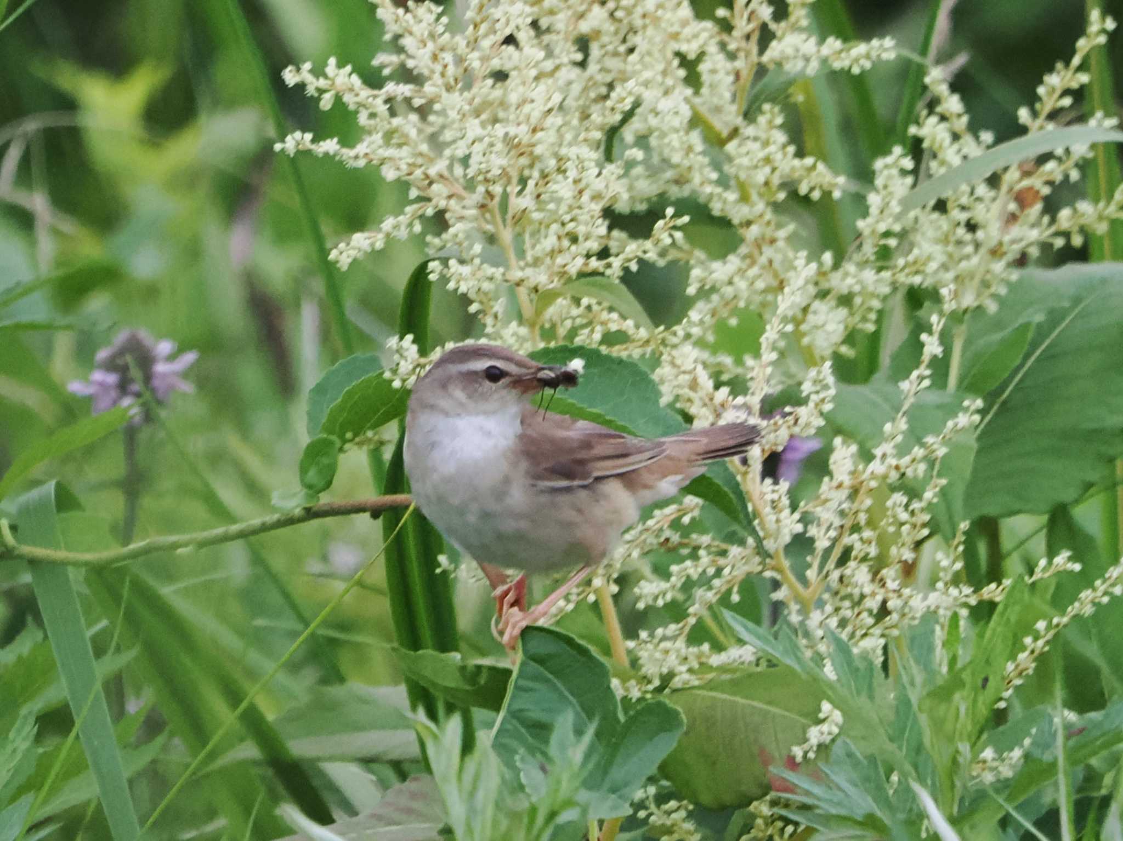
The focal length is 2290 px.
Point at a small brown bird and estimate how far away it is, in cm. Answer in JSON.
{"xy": [537, 472], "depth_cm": 72.7}
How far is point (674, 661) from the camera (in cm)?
66.4
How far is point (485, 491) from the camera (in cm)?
69.8
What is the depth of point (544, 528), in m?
0.695
